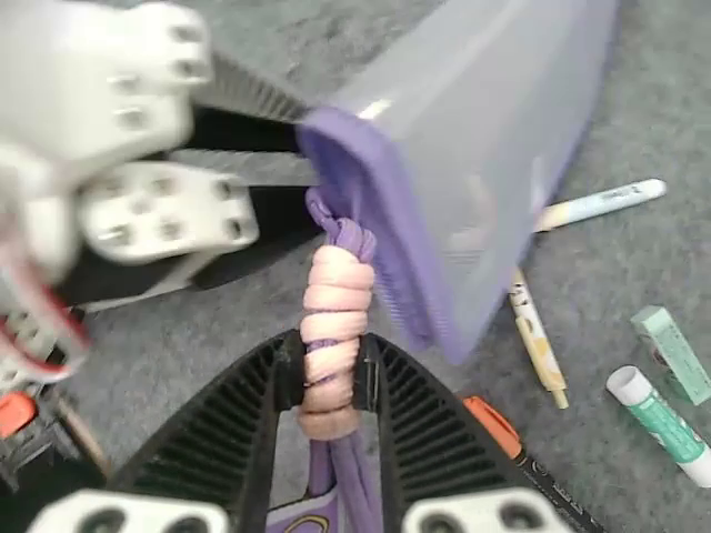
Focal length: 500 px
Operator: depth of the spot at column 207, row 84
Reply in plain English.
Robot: The spot at column 207, row 84 has a depth from the camera of 0.134 metres.
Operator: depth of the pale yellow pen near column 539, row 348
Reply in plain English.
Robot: The pale yellow pen near column 539, row 348 has a depth from the camera of 0.287 metres.
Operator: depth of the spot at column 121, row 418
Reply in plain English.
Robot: The spot at column 121, row 418 has a depth from the camera of 0.270 metres.
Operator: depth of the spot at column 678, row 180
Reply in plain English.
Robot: The spot at column 678, row 180 has a depth from the camera of 0.313 metres.
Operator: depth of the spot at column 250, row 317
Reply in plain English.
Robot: The spot at column 250, row 317 has a depth from the camera of 0.280 metres.
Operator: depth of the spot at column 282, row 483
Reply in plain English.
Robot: The spot at column 282, row 483 has a depth from the camera of 0.275 metres.
